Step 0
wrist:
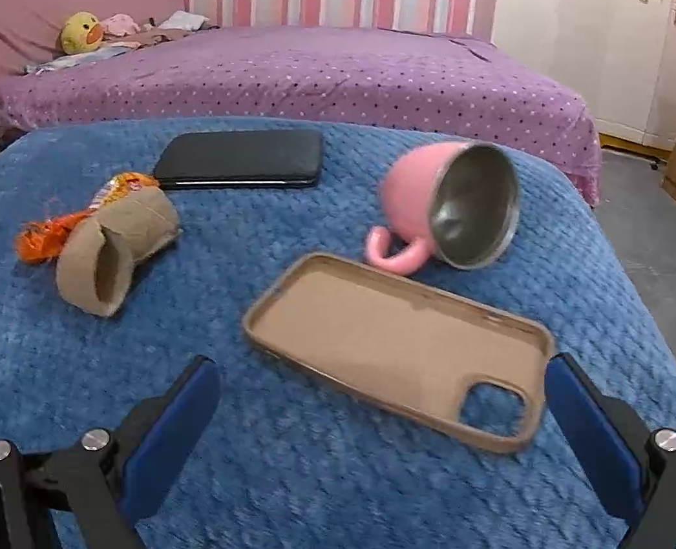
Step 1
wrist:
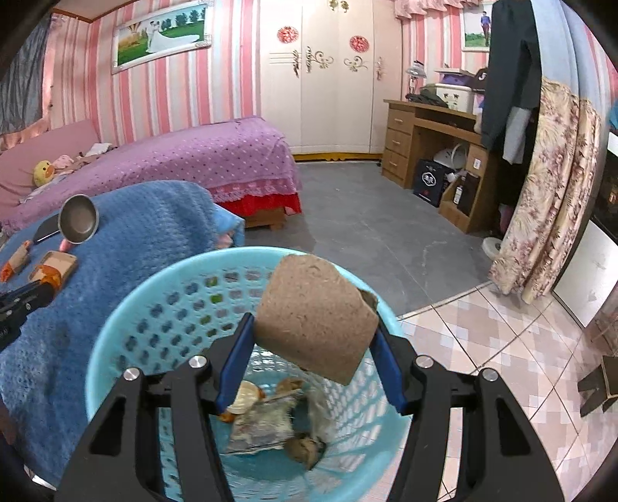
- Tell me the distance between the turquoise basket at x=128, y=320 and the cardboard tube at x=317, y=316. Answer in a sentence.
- The distance of the turquoise basket at x=128, y=320 from the cardboard tube at x=317, y=316 is about 19 cm.
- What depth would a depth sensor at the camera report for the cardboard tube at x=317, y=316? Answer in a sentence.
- The distance from the camera to the cardboard tube at x=317, y=316 is 10 cm.
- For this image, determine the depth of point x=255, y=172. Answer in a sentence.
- Point x=255, y=172 lies at roughly 97 cm from the camera.
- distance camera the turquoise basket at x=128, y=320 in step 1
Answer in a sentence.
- In camera coordinates, the turquoise basket at x=128, y=320 in step 1 has a depth of 16 cm.
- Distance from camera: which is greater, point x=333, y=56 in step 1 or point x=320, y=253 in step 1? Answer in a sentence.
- As for point x=333, y=56 in step 1 and point x=320, y=253 in step 1, the farther away is point x=333, y=56 in step 1.
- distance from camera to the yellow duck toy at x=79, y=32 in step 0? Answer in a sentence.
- The depth of the yellow duck toy at x=79, y=32 in step 0 is 133 cm.
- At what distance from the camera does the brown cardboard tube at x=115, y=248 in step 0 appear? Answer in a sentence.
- The brown cardboard tube at x=115, y=248 in step 0 is at a depth of 21 cm.
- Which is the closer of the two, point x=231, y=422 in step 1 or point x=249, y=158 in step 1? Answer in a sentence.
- Of point x=249, y=158 in step 1 and point x=231, y=422 in step 1, the one nearer the lens is point x=231, y=422 in step 1.
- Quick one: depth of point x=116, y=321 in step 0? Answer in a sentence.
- The camera sees point x=116, y=321 in step 0 at a depth of 20 cm.
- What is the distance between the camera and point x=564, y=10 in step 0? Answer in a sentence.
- As far as I can tell, point x=564, y=10 in step 0 is 162 cm from the camera.
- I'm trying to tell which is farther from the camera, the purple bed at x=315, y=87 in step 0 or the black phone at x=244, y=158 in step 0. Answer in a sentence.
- In terms of distance to the camera, between the purple bed at x=315, y=87 in step 0 and the black phone at x=244, y=158 in step 0 the larger belongs to the purple bed.
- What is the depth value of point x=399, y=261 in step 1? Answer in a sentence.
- Point x=399, y=261 in step 1 has a depth from the camera of 105 cm.
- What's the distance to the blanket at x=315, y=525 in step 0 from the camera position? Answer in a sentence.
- The z-distance from the camera to the blanket at x=315, y=525 in step 0 is 13 cm.
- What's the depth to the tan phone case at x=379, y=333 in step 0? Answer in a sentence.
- The tan phone case at x=379, y=333 in step 0 appears at a camera distance of 20 cm.
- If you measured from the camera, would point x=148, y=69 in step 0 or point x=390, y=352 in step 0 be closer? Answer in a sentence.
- Between point x=148, y=69 in step 0 and point x=390, y=352 in step 0, the one more in the foreground is point x=390, y=352 in step 0.
